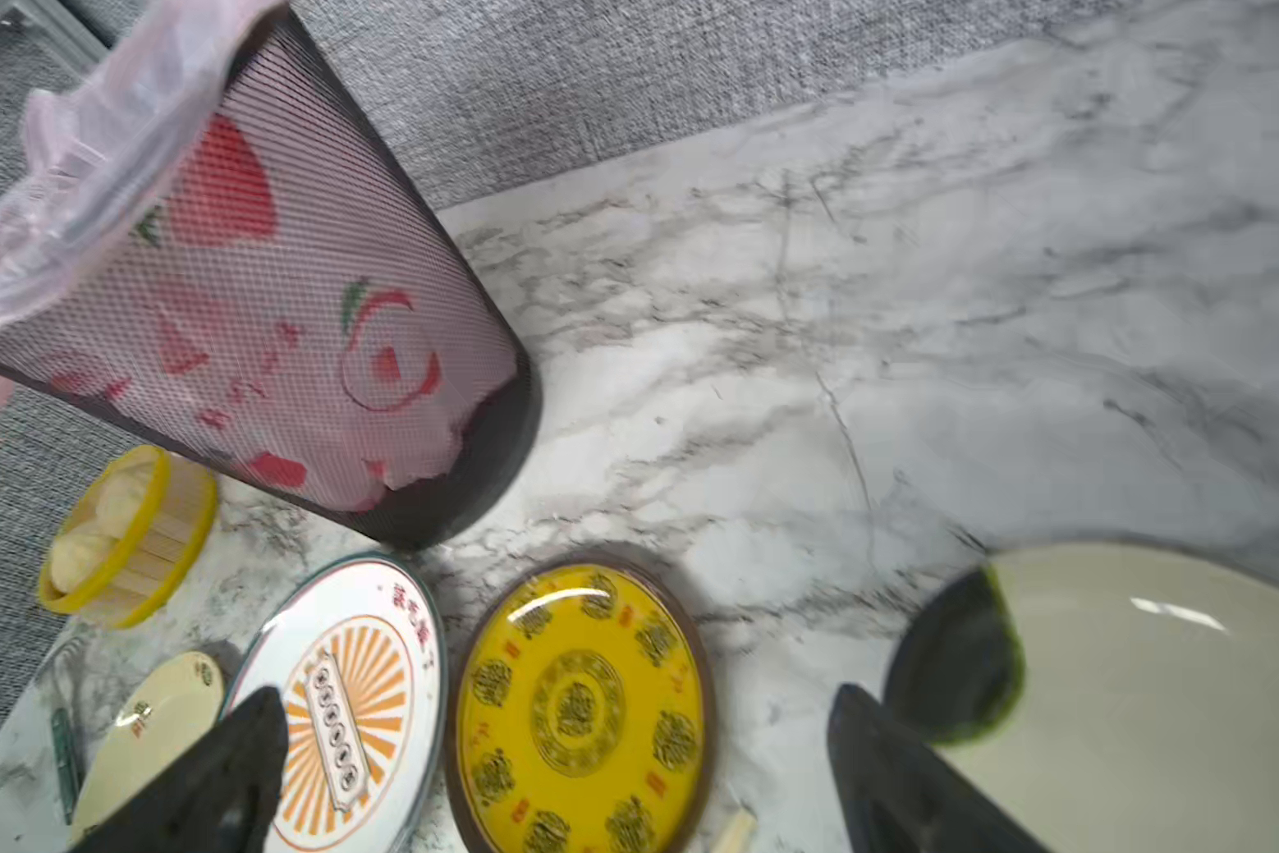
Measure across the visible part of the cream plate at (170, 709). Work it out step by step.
Actual size ≈ 14.0 cm
Edge pixels: (82, 788), (218, 667)
Size in pixels = √((218 − 82)² + (788 − 667)²) = 182 px
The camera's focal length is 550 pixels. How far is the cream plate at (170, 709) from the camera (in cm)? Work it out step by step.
Depth = focal length × actual size ÷ size in pixels = 550 × 14.0 ÷ 182 = 42.3 cm
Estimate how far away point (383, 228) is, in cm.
28.2
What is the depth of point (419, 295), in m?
0.304
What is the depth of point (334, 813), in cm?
32.6
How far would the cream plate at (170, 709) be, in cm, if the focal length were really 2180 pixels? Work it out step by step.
Depth = focal length × actual size ÷ size in pixels = 2180 × 14.0 ÷ 182 = 167.7 cm
